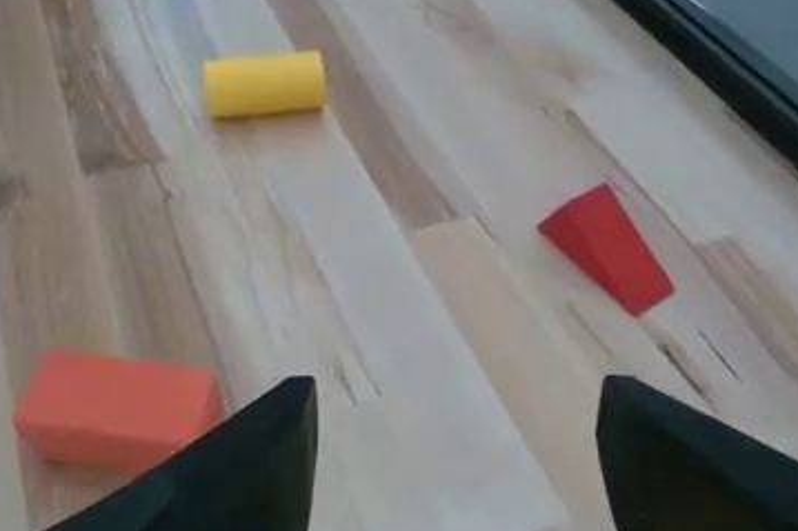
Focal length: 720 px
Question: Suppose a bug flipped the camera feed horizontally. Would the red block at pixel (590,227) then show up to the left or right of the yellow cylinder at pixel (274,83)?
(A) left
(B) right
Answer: (A) left

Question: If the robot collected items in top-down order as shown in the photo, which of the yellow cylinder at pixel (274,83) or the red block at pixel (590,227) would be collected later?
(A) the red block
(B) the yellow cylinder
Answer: (A) the red block

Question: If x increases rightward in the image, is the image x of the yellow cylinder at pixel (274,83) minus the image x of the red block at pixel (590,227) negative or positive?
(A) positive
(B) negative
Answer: (B) negative

